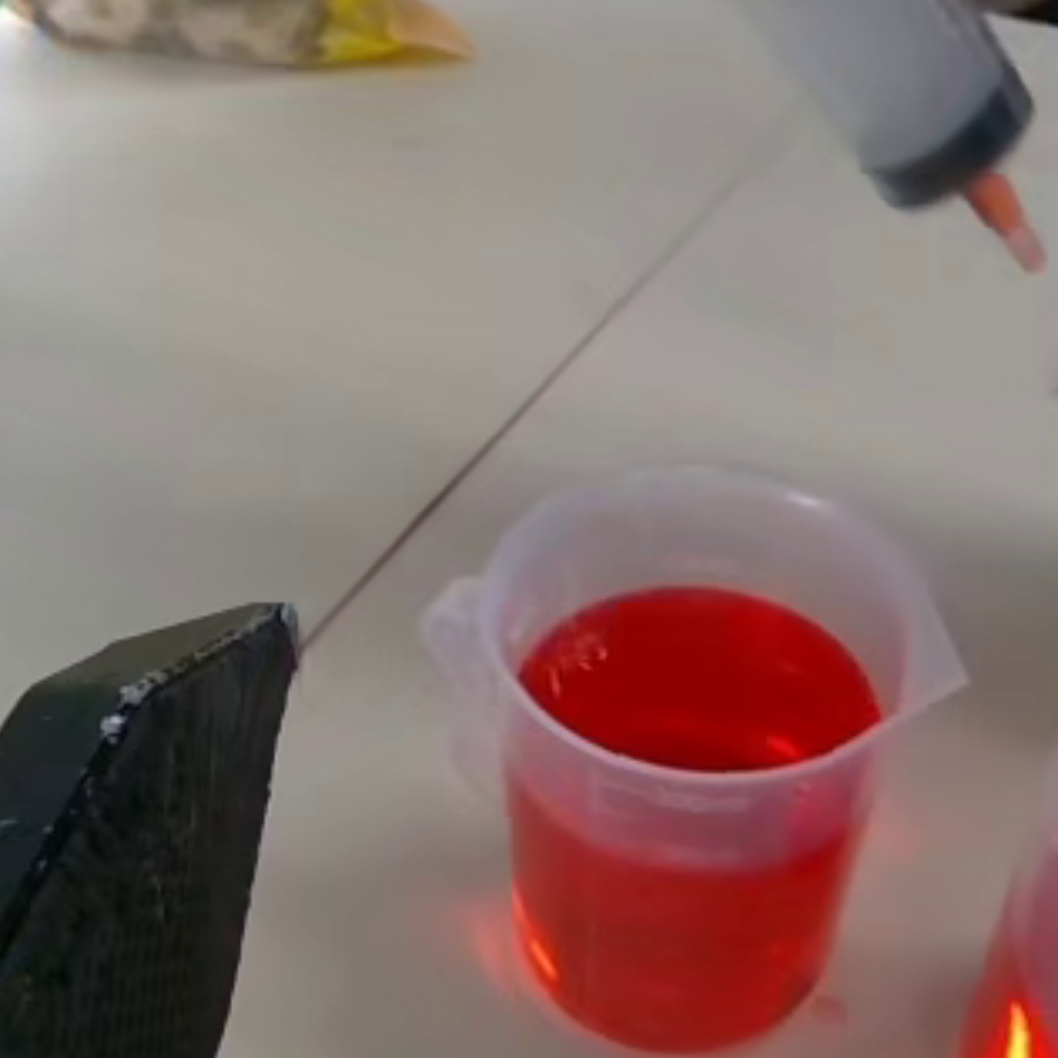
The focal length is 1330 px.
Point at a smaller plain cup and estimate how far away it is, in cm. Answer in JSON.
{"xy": [674, 892], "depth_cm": 21.5}
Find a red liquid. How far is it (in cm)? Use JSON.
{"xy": [698, 681], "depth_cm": 25.3}
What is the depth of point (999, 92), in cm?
21.8
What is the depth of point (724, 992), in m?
0.234
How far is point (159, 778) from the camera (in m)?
0.075
